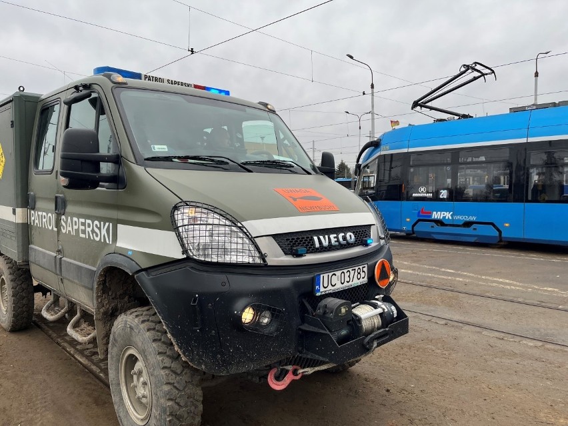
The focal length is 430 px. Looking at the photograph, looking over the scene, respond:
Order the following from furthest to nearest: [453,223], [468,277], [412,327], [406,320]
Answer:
[453,223], [468,277], [412,327], [406,320]

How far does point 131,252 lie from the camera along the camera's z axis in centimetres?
266

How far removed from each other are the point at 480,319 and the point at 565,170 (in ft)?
22.5

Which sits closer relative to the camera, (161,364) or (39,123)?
(161,364)

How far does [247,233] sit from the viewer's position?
239 centimetres

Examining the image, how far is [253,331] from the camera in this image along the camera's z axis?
2301 mm

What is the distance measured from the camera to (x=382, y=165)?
14.2 meters

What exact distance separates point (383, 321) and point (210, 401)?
1582 millimetres

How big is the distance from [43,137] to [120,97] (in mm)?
1501

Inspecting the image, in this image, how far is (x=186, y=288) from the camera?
2264 millimetres

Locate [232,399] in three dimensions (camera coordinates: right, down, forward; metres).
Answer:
(-0.41, 1.48, 3.40)

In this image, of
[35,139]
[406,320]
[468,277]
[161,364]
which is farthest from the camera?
[468,277]

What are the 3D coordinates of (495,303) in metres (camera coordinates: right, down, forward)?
(3.04, 1.29, 6.15)

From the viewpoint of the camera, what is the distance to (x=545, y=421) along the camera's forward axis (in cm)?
307

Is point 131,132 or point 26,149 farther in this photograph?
point 26,149

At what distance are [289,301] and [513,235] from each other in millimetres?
10481

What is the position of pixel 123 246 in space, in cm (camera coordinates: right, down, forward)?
(-104, 21, 275)

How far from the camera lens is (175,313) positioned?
2.30 metres

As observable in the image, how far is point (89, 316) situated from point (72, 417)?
1.11m

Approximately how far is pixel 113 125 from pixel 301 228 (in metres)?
1.55

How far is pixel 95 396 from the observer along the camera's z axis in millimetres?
3477

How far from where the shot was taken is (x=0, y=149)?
15.4 feet

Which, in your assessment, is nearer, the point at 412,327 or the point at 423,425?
the point at 423,425
